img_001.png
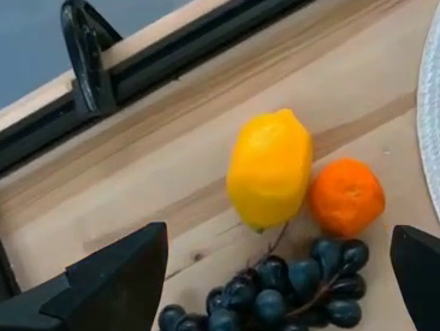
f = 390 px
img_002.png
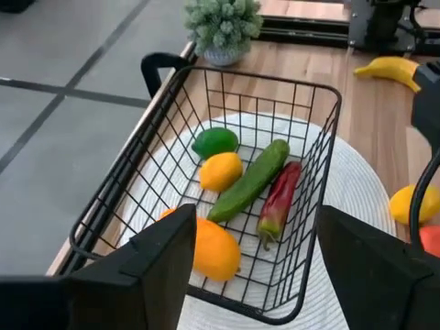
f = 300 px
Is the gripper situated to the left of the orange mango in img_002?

No

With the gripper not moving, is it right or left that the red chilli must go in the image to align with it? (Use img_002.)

Left

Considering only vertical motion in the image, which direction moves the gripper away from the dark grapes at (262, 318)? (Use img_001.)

Up

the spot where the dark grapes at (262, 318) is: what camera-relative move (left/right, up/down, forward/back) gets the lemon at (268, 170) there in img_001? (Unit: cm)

0.3 cm to the left, 7.5 cm down, 0.7 cm back

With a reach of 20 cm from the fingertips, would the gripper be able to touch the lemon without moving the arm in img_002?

No

